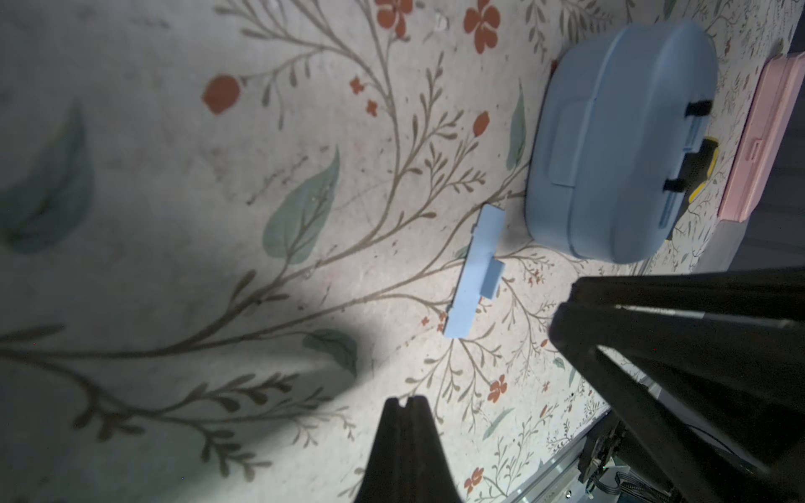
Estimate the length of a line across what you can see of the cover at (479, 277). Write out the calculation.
Actual size ≈ 5.8 cm
Endpoints: (461, 338), (501, 208)
Apparent size = √((501 - 461)² + (338 - 208)²) = 136 px
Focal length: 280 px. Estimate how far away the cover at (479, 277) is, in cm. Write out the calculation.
Distance = focal length · actual size / apparent size = 280 · 5.8 / 136 = 11.9 cm
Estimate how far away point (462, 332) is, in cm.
13.1
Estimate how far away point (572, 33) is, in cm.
12.2
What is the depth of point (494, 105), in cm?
10.6
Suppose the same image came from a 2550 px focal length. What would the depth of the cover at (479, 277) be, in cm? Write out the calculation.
Distance = focal length · actual size / apparent size = 2550 · 5.8 / 136 = 108.8 cm
